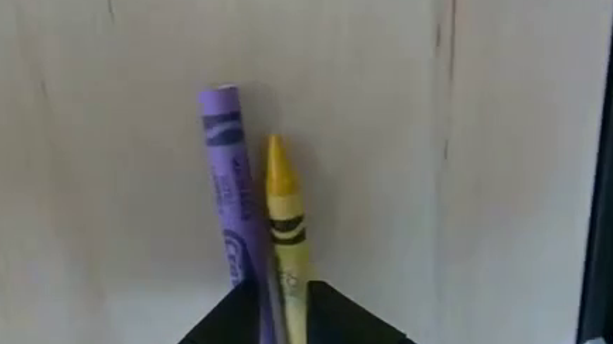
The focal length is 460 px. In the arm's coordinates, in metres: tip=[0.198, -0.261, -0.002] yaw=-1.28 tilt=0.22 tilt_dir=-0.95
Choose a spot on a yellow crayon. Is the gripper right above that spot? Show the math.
Yellow crayon: pixel (283, 195)
Where the gripper would land: (280, 296)
Offset right in the picture ≈ 0.000 m
Offset up in the picture ≈ 0.026 m
Picture right, in the arm's axes = (cos(yaw), sin(yaw)) = (cos(-1.28), sin(-1.28)) = (0.287, -0.958)
Picture up, in the arm's axes = (-sin(yaw), cos(yaw)) = (0.958, 0.287)
Move = offset right · picture right + offset up · picture up = 0.000 · (0.287, -0.958) + 0.026 · (0.958, 0.287) = (0.025, 0.007) m
Goal = tip + move = (0.198, -0.261) + (0.025, 0.007) = (0.223, -0.254) m
Length of the move = √(0.025² + 0.007²) = 0.026 m
Lined up (within 0.02 m)? 0.026 ≥ 0.02, so no
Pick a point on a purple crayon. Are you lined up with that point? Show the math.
Purple crayon: pixel (243, 219)
Where the gripper would land: (280, 296)
Offset right in the picture ≈ -0.010 m
Offset up in the picture ≈ 0.022 m
Picture right, in the arm's axes = (cos(yaw), sin(yaw)) = (cos(-1.28), sin(-1.28)) = (0.287, -0.958)
Picture up, in the arm's axes = (-sin(yaw), cos(yaw)) = (0.958, 0.287)
Move = offset right · picture right + offset up · picture up = -0.010 · (0.287, -0.958) + 0.022 · (0.958, 0.287) = (0.018, 0.016) m
Goal = tip + move = (0.198, -0.261) + (0.018, 0.016) = (0.216, -0.245) m
Length of the move = √(0.018² + 0.016²) = 0.024 m
Lined up (within 0.02 m)? 0.024 ≥ 0.02, so no
